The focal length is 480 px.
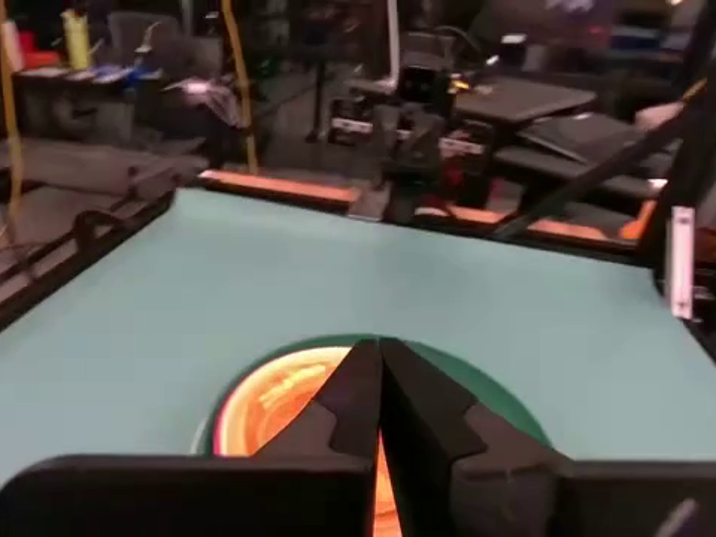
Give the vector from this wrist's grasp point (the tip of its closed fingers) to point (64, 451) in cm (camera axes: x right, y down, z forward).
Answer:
(-22.3, 11.7, 23.5)

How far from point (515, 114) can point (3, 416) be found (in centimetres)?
103.3

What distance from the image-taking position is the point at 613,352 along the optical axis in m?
0.545

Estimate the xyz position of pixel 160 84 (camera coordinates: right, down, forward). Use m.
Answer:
(-0.822, -0.765, 1.956)

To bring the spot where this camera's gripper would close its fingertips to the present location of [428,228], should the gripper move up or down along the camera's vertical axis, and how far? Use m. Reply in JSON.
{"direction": "up", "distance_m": 0.082}

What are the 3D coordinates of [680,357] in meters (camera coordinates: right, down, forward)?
(0.357, 0.098, 0.551)

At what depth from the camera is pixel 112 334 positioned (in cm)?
47.0

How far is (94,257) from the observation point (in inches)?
23.21

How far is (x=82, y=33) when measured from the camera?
213.3 centimetres

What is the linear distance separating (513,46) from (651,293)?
2.031 ft

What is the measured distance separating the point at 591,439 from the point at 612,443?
0.017 meters

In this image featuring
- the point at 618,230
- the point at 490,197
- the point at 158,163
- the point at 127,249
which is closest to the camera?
the point at 127,249

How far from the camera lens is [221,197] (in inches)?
30.75

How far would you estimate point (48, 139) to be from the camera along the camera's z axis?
3.441m

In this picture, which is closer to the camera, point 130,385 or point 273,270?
point 130,385

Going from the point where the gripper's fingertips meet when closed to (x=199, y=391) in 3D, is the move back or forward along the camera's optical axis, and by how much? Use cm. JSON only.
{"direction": "forward", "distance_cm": 30.9}

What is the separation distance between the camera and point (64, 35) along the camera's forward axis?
2235mm

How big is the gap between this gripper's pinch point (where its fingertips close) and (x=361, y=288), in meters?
0.490

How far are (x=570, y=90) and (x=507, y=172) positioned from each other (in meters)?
0.529

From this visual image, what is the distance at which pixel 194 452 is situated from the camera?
1.178 feet

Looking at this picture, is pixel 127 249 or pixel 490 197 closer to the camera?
pixel 127 249

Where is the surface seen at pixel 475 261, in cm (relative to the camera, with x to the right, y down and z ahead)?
(16.5, -0.9, 69.7)

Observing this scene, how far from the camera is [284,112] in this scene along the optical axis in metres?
3.419

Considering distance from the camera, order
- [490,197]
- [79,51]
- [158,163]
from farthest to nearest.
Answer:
[158,163]
[79,51]
[490,197]

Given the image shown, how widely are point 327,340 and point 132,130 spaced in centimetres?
272.2

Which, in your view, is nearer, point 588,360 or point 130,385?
point 130,385

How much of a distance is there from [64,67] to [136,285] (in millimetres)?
2039
